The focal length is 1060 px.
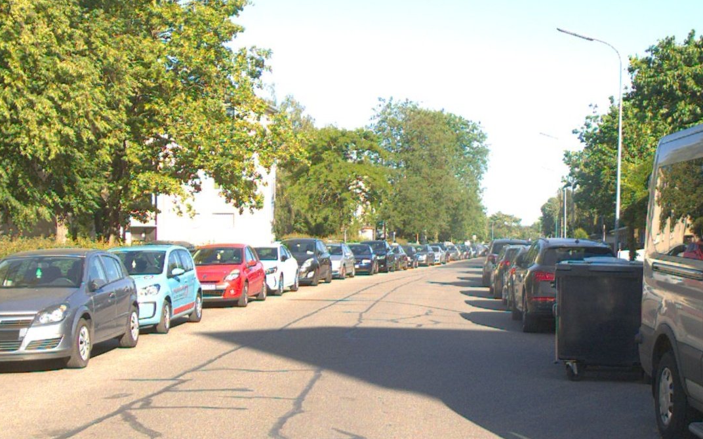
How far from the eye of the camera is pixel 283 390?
435 inches

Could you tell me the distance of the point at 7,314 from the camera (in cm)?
1270

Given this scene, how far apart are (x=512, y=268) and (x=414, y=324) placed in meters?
5.61

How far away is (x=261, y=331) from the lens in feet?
61.2

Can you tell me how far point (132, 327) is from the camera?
1578 cm

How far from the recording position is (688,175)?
8.28 m

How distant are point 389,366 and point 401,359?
33.8 inches

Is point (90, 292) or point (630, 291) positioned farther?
point (90, 292)

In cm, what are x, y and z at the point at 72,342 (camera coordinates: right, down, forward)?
(-341, 143, 1297)

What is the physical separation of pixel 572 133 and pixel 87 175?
3943 cm

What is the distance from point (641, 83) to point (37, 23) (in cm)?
1857

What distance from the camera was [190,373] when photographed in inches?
506

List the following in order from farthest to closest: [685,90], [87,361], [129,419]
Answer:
[685,90] → [87,361] → [129,419]

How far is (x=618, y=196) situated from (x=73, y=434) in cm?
3254

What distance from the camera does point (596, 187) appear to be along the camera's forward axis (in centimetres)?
4615

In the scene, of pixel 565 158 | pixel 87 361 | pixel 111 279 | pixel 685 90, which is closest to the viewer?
pixel 87 361

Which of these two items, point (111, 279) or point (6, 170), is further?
point (6, 170)

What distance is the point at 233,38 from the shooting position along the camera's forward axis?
48.7 meters

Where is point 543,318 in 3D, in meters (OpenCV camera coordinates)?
(3.47, 1.69, 19.04)

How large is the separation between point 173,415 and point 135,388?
2129 millimetres

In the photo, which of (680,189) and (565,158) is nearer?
(680,189)

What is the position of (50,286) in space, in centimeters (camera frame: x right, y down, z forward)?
(-390, 83, 1375)

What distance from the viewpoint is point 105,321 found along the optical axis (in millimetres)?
14201
